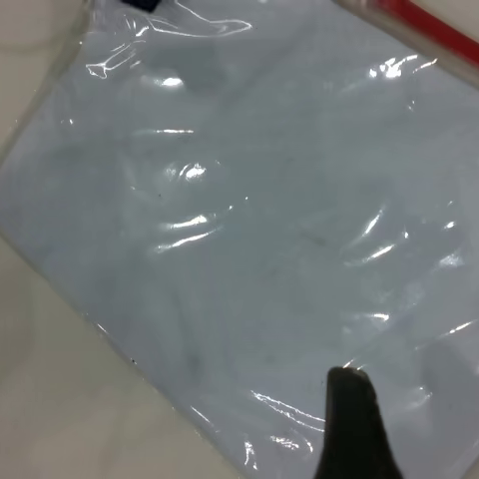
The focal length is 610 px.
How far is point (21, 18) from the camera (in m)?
0.38
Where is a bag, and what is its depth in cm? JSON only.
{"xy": [271, 230], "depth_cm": 31.0}
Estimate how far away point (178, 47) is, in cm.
34.2
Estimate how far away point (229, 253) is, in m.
0.32
